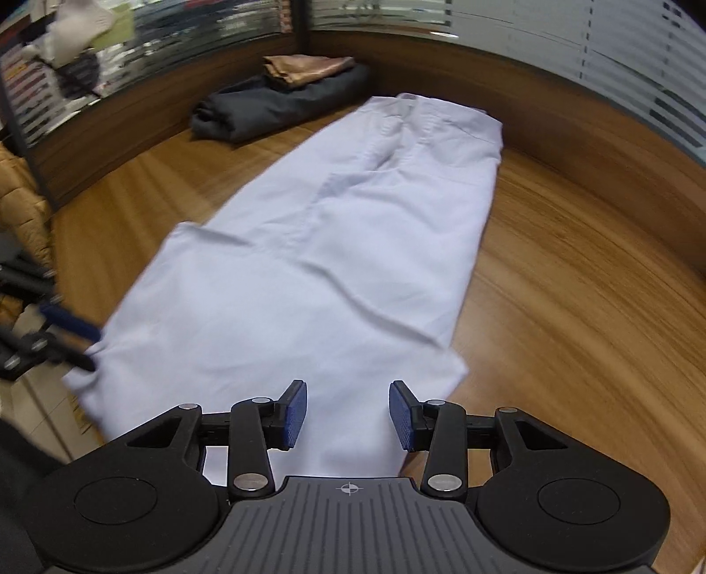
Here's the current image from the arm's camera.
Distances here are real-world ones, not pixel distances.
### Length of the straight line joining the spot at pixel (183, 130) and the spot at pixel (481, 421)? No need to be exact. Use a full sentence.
A straight line from the spot at pixel (183, 130) to the spot at pixel (481, 421) would be 62 centimetres long.

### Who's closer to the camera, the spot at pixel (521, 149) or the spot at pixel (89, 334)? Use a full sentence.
Of the spot at pixel (521, 149) and the spot at pixel (89, 334), the shallower in depth is the spot at pixel (89, 334).

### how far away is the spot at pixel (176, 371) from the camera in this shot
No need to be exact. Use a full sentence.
The camera depth at the spot at pixel (176, 371) is 17 centimetres.

